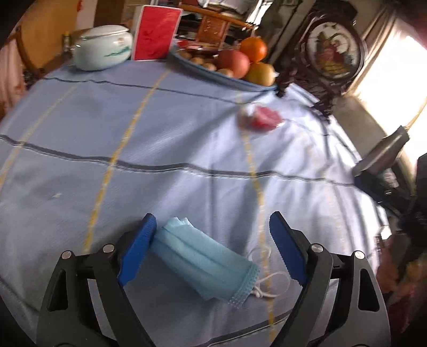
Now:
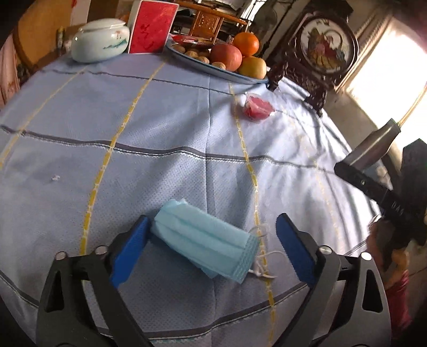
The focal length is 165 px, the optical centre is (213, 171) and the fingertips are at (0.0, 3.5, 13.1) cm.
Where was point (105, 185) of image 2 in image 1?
[106, 205]
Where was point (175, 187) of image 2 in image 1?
[177, 207]
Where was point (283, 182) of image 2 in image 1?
[290, 199]
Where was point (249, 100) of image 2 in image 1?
[256, 110]
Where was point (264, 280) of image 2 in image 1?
[265, 300]
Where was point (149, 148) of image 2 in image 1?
[151, 165]
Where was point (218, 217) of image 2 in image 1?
[220, 239]
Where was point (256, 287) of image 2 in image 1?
[257, 307]
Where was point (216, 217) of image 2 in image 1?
[219, 238]
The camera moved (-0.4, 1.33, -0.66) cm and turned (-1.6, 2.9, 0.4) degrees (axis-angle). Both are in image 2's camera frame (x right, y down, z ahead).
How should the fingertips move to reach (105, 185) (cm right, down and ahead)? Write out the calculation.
Same point in image 1: (106, 205)
Lens distortion: too large to triangulate
Depth by eye ≈ 11.5 cm
Right of the camera ≈ -9.0 cm
Down from the camera ≈ 1.2 cm
From the fingertips = (right, down, depth) − fingertips = (-9.0, 1.2, 11.5) − (0.0, 3.5, 13.1) = (-9.0, -2.3, -1.6) cm
Would closing now pinch that exact spot? no
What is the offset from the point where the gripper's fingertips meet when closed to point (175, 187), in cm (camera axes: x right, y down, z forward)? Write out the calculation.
Same point in image 1: (177, 207)
Lens distortion: small
Corrected for the turn = (177, 207) rotated by (1.6, -2.9, -0.4) degrees = (169, 203)
Parallax in y = 203 − 187 = 16 px
Pixels from centre = 203 − 171 = 32 px
Depth = (focal length × move down − pixels from centre × move ahead) / parallax = (165 × 1.33 − 32 × (-0.66)) / 16 = (219.45 − (-21.12)) / 16 = 240.57 / 16 = 15.0 cm
Right of the camera ≈ -3.6 cm
Down from the camera ≈ 1.6 cm
From the fingertips = (right, down, depth) − fingertips = (-3.6, 1.6, 15.0) − (0.0, 3.5, 13.1) = (-3.6, -1.9, 1.9) cm
Would closing now pinch that exact spot? no
